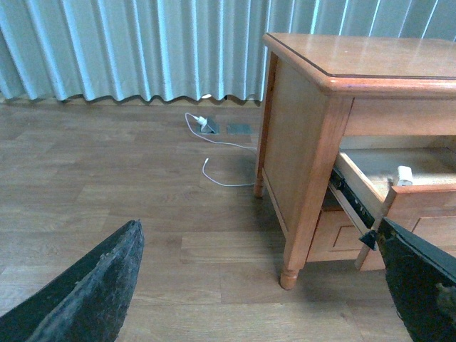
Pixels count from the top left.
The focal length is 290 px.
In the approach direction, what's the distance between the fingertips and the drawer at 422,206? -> The drawer at 422,206: 20.4 cm.
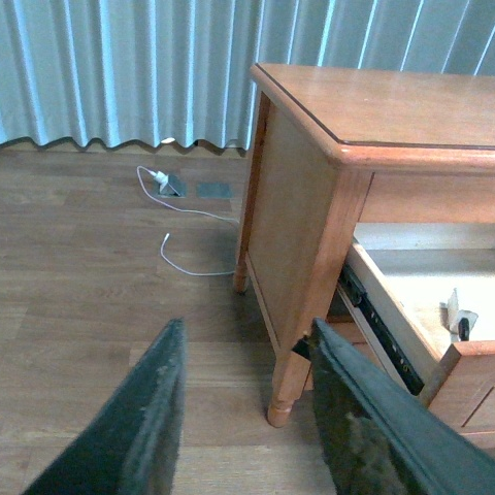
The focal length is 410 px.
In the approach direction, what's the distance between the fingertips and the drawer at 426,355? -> The drawer at 426,355: 18.1 cm.
